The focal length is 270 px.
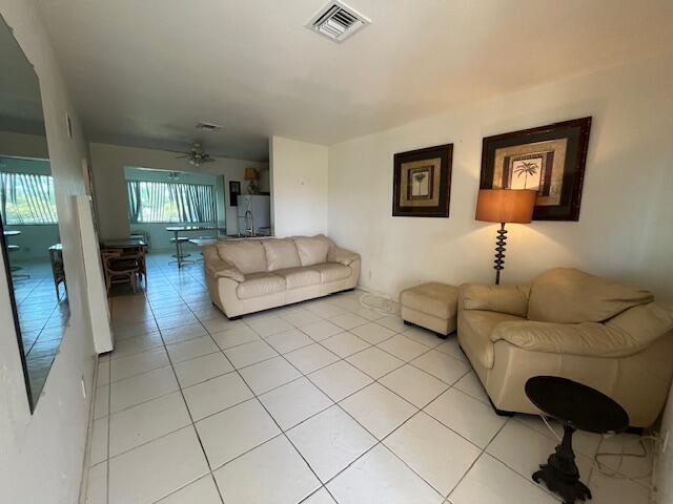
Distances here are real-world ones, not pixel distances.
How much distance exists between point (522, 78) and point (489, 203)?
1.07 metres

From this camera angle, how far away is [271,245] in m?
3.99

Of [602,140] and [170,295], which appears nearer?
[602,140]

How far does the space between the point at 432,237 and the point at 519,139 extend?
4.39ft

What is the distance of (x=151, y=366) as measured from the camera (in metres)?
2.27

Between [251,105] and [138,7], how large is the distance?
143 cm

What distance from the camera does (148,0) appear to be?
1.50 metres

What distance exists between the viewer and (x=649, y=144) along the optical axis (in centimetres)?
197

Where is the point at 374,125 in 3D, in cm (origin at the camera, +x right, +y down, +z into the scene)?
(51, -170, 363)

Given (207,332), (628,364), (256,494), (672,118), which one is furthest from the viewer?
(207,332)

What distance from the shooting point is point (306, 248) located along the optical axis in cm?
429

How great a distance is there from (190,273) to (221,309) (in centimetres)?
266

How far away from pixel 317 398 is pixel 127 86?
3258 mm

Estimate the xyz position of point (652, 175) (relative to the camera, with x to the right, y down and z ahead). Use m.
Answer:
(2.29, -0.55, 1.97)

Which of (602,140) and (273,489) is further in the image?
(602,140)

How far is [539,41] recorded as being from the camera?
179cm

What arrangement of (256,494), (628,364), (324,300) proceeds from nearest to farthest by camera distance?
(256,494)
(628,364)
(324,300)

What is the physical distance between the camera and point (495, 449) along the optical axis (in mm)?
1532

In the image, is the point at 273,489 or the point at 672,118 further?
the point at 672,118

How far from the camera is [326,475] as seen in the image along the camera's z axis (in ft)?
4.49

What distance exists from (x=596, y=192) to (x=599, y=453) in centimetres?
186

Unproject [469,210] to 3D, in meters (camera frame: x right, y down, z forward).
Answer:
(1.48, -0.46, 3.02)

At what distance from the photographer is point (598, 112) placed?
215cm
